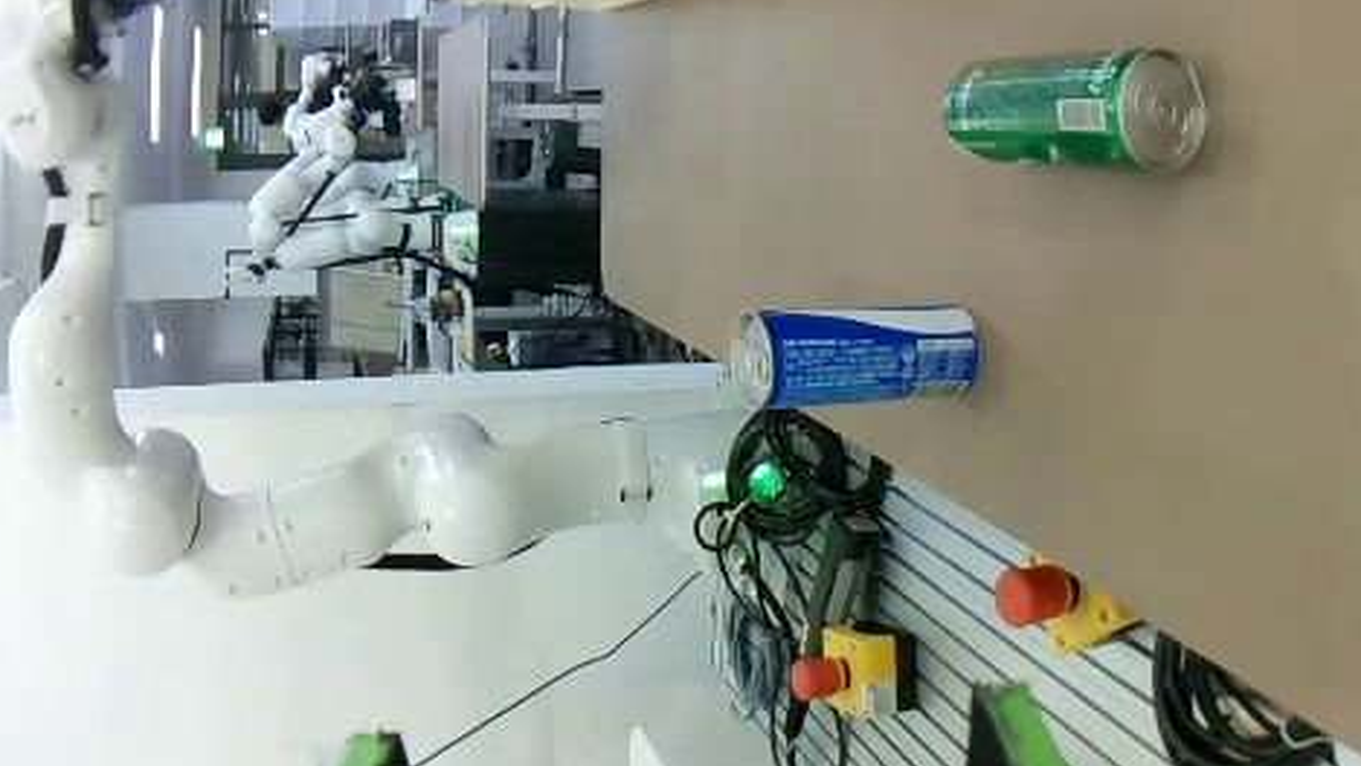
the blue can at (854, 361) tip-to-tip length (cm) = 14
the blue can at (854, 361) depth estimate (cm) = 54
the blue can at (854, 361) aperture needed (cm) = 5
